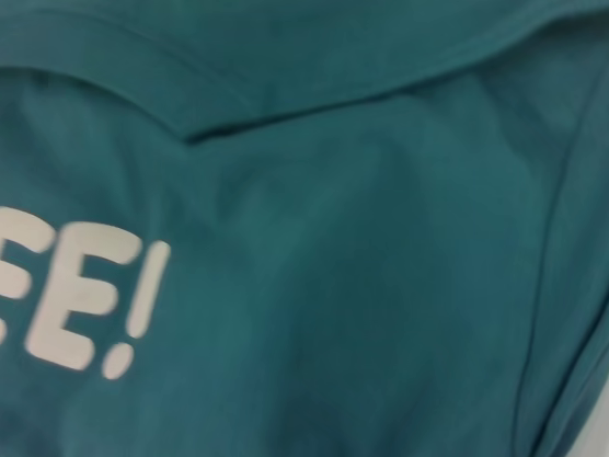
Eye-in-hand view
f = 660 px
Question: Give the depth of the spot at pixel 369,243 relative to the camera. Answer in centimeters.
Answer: I'd estimate 22.9 centimeters.

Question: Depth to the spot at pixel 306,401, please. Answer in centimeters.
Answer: Around 21.7 centimeters.

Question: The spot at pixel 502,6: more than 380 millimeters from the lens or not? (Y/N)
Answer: N.

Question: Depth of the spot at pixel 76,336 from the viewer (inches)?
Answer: Close to 9.7 inches.

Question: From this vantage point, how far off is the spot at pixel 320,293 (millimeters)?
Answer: The depth is 226 millimeters.

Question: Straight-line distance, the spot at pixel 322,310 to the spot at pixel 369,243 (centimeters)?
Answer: Looks like 2.8 centimeters.

